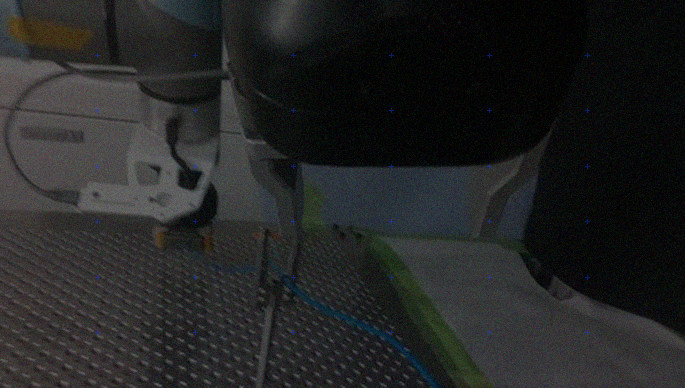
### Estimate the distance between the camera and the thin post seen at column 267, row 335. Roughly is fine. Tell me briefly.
15 inches, roughly.

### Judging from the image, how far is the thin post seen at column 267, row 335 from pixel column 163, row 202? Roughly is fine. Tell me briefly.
Close to 6 inches.

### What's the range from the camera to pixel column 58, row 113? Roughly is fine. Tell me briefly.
Roughly 41 inches from the viewpoint.

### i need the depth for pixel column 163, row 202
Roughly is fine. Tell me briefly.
17 inches, roughly.

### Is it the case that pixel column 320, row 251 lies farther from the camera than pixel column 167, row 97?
yes

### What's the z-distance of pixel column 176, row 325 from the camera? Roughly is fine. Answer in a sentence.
I'd estimate 19 inches.

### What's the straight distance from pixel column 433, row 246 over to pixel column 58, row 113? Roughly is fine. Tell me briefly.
About 33 inches.

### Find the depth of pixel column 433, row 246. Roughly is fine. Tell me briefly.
Maybe 32 inches.

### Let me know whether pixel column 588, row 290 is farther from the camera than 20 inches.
yes

